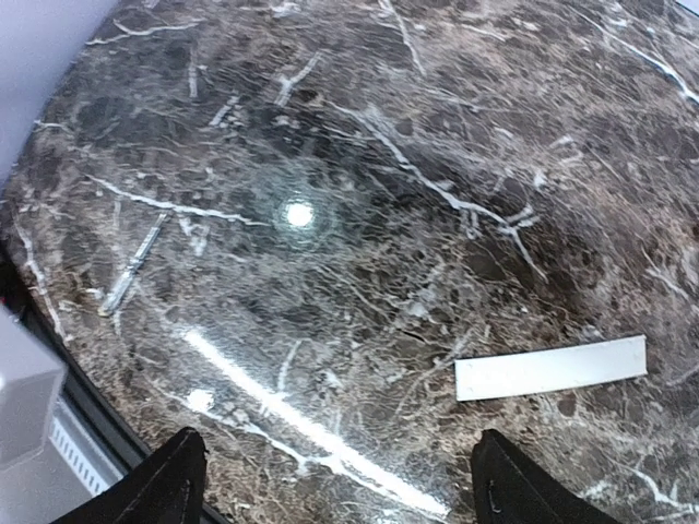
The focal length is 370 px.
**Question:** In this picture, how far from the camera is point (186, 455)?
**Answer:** I'd say 3.2 in.

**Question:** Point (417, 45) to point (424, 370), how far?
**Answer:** Looks like 11.0 in.

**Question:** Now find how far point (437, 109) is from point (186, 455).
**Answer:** About 11.5 in, straight-line.

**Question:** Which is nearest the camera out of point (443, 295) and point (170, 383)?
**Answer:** Point (443, 295) sits closer.

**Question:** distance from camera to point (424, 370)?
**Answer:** Point (424, 370) sits about 9.9 in away.

